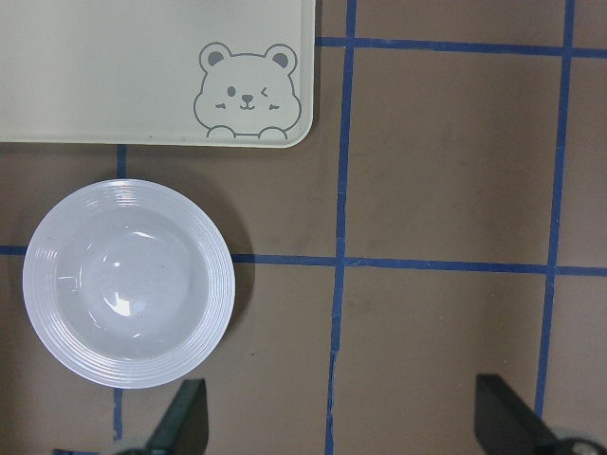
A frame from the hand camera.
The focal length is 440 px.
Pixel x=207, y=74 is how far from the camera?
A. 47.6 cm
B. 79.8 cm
A
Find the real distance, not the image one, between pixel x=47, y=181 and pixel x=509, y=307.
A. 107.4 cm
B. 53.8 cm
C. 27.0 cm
B
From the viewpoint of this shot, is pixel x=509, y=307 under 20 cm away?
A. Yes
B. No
B
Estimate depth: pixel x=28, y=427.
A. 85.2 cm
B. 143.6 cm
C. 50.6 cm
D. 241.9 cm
C
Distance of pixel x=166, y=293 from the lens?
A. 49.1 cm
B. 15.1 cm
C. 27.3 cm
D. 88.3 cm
A
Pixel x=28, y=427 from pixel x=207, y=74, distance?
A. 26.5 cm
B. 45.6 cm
B
